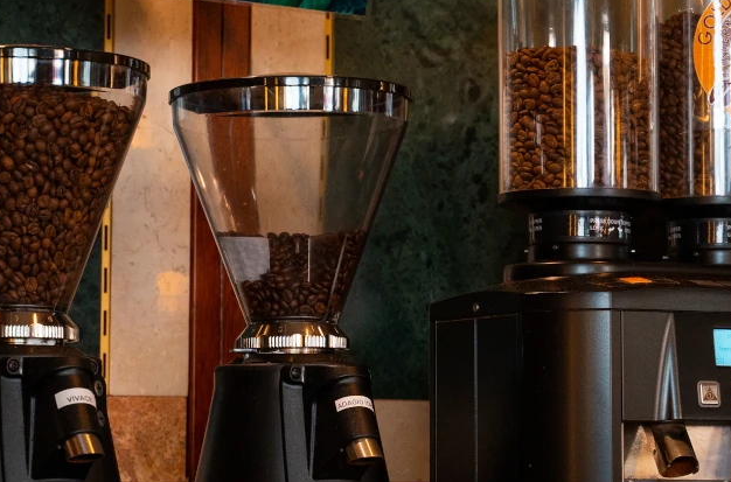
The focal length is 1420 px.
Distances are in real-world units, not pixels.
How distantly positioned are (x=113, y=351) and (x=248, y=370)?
0.46 m

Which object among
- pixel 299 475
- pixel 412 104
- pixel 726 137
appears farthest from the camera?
pixel 412 104

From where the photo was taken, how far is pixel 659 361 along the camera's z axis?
1509mm

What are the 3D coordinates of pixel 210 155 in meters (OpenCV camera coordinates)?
(-0.18, -0.10, 1.63)

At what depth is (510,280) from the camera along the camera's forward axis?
1696mm

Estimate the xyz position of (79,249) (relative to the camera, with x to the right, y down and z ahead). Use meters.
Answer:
(-0.30, 0.01, 1.52)

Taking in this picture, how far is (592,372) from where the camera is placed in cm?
149

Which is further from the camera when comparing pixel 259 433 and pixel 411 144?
pixel 411 144

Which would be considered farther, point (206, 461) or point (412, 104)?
point (412, 104)

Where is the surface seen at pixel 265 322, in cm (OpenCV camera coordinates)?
(-11, 9, 159)

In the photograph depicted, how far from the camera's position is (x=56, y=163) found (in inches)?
58.3

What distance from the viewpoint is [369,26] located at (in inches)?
81.9

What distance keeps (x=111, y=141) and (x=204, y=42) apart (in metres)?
0.47

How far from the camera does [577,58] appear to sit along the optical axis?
5.53 ft

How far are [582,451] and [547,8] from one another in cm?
55

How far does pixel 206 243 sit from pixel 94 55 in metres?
0.52

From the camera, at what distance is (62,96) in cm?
148

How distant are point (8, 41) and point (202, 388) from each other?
0.53 m

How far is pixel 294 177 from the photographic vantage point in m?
1.60

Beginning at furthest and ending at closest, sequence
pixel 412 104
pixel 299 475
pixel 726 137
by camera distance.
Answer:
pixel 412 104, pixel 726 137, pixel 299 475

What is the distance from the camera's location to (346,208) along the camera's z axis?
162 cm

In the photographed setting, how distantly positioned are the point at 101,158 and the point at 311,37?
1.96ft

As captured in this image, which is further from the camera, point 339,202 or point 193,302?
point 193,302
